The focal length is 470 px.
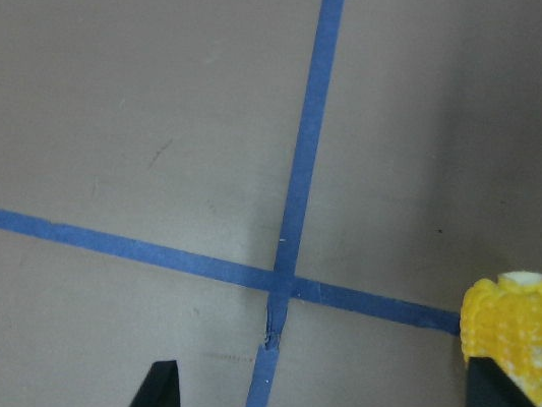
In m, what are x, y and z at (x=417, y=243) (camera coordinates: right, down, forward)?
(0.066, 0.018, 0.212)

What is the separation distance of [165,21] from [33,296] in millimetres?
152

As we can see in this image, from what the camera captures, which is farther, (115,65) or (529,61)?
(115,65)

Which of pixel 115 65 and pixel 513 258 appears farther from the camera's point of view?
pixel 115 65

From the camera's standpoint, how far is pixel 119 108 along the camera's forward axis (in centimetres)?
23.2

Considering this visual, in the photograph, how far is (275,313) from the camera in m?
0.22

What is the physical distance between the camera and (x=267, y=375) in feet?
0.73

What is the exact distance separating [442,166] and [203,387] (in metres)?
0.15

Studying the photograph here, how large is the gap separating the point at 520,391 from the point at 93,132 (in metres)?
0.21

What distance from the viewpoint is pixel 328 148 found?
0.711 feet

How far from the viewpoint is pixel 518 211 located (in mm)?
204

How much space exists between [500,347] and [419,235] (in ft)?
0.19

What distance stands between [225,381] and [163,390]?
10.4 centimetres

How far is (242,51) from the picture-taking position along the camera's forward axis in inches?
8.73

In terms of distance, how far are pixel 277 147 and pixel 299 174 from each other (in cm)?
1.7

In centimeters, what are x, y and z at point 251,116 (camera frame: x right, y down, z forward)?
(-0.9, -4.1, 22.2)

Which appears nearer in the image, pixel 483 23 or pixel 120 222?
pixel 483 23

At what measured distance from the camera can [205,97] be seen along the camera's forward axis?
0.739 feet

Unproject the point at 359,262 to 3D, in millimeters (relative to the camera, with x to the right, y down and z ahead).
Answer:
(41, 27, 216)

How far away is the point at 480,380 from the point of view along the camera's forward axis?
134mm

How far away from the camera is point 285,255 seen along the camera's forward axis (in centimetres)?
22.1
